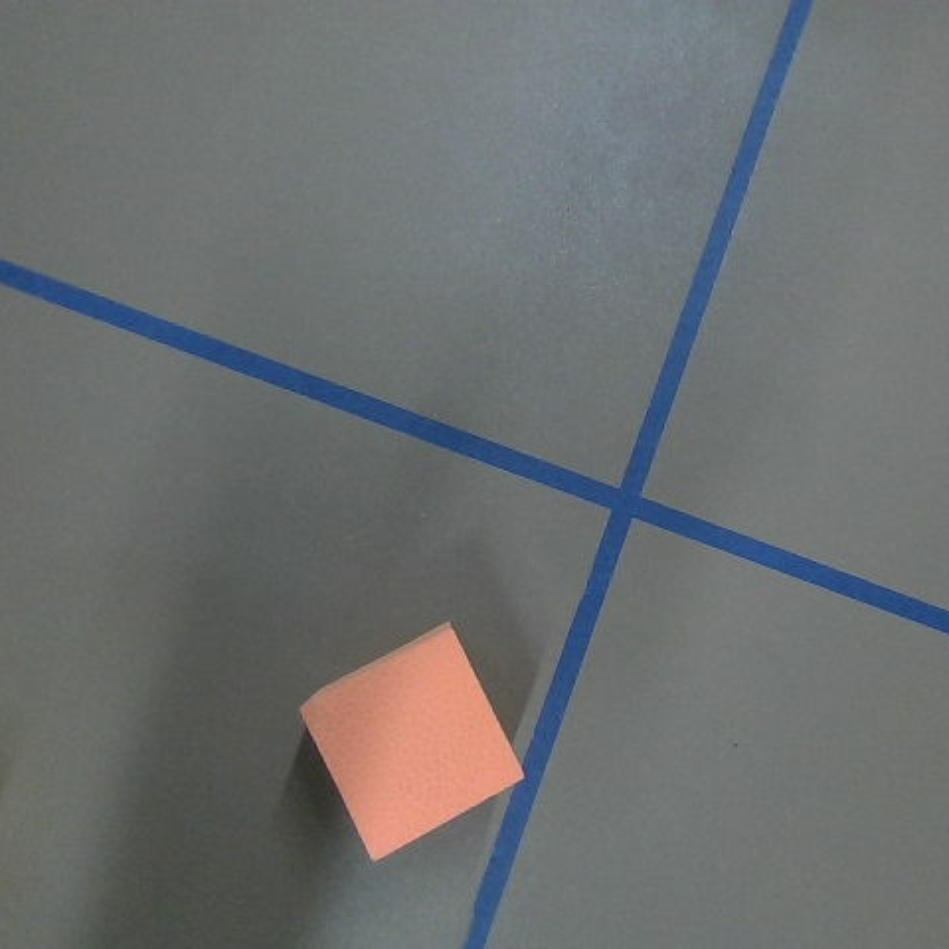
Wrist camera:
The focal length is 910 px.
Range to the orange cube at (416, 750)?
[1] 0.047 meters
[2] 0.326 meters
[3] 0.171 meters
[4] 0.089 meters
[2] 0.326 meters

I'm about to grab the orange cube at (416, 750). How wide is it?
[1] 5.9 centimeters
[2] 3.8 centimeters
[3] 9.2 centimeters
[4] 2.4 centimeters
[1] 5.9 centimeters

